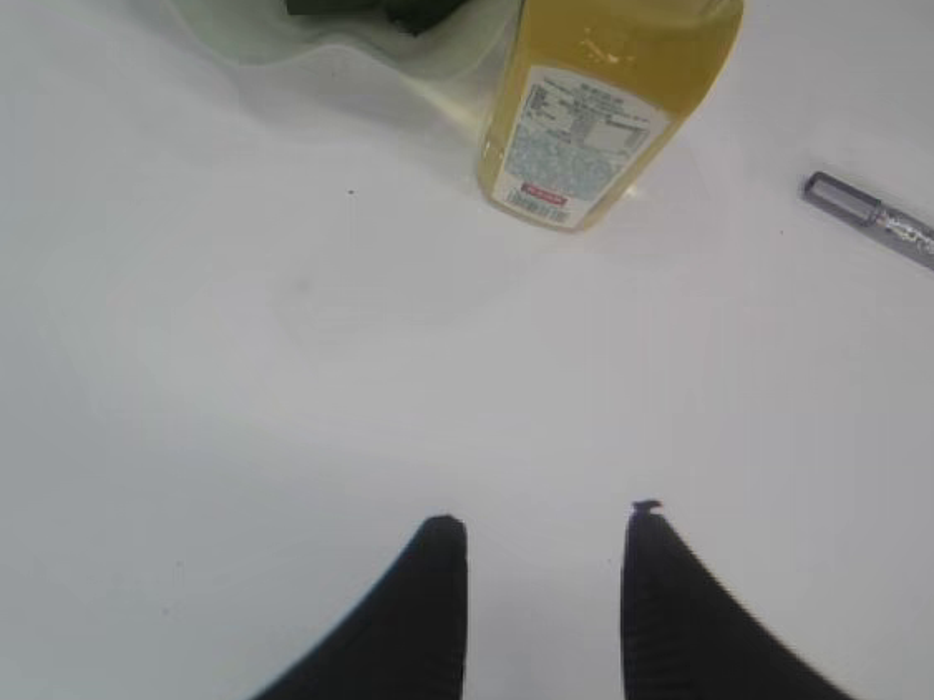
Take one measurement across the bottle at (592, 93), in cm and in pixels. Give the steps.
Real size ≈ 5.5 cm
Endpoints: (507, 69), (685, 119)
Apparent size = sqrt((685 - 507)^2 + (119 - 69)^2) = 185 px
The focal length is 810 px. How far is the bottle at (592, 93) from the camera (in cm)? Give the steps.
Depth = focal length * real size / apparent size = 810 * 5.5 / 185 = 24.1 cm
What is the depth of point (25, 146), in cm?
31.2
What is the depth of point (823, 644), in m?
0.35
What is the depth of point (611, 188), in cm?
29.5
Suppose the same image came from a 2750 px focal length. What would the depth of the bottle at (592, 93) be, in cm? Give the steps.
Depth = focal length * real size / apparent size = 2750 * 5.5 / 185 = 81.8 cm
